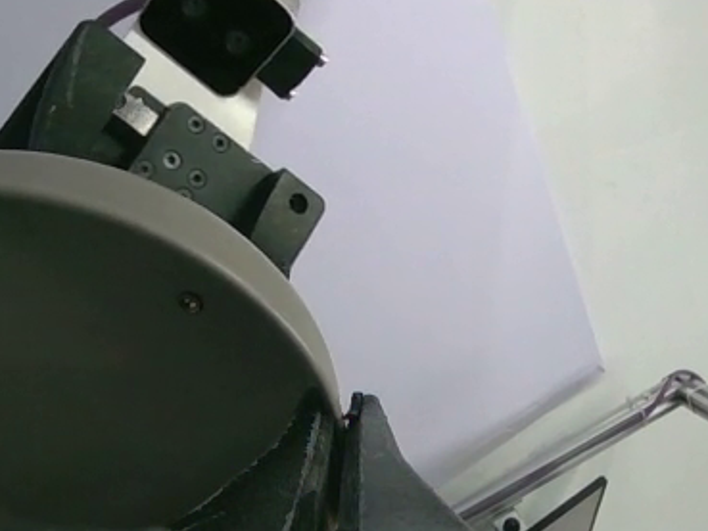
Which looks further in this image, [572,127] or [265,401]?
[572,127]

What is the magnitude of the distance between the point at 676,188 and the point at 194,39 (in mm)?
959

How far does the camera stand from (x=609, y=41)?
99.2 cm

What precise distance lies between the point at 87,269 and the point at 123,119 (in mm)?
107

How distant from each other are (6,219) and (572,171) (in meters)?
0.95

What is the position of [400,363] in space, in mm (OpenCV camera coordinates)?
(59, 125, 951)

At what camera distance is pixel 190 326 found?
0.15 meters

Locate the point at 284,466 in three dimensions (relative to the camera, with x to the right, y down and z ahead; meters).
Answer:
(-0.009, 0.027, 0.100)

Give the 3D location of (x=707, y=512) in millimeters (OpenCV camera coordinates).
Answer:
(591, 413, 1207)

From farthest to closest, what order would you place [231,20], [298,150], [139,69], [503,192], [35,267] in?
1. [503,192]
2. [298,150]
3. [231,20]
4. [139,69]
5. [35,267]

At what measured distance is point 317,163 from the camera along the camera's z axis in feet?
2.85

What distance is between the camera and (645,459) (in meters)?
1.14

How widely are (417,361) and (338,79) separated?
0.36 metres

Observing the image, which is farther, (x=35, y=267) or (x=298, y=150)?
(x=298, y=150)

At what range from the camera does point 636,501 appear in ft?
3.80

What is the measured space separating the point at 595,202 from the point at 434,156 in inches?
10.84

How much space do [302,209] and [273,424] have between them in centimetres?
11.6

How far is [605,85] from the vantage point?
1.00 meters

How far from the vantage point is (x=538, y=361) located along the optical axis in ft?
3.32

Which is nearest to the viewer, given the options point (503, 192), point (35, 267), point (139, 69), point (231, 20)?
point (35, 267)

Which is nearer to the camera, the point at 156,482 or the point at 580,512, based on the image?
the point at 156,482

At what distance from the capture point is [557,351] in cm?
101.7

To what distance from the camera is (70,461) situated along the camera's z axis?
16.8 centimetres
